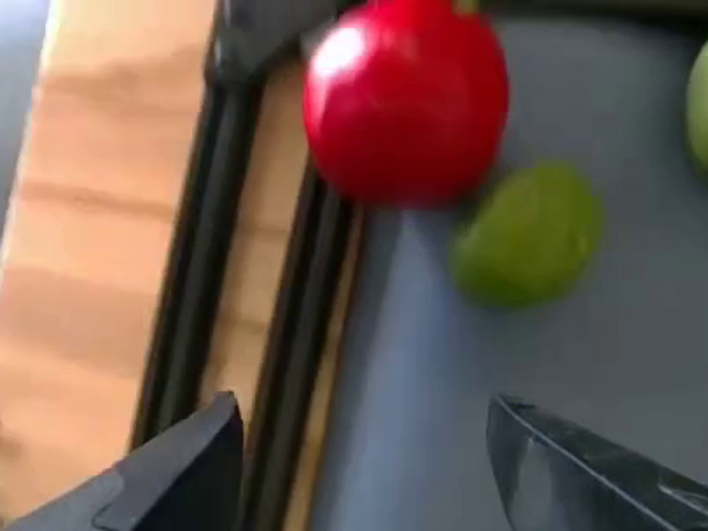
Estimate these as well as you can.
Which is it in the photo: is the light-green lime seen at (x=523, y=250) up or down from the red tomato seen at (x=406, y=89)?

Down

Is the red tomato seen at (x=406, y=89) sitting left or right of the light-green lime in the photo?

Left

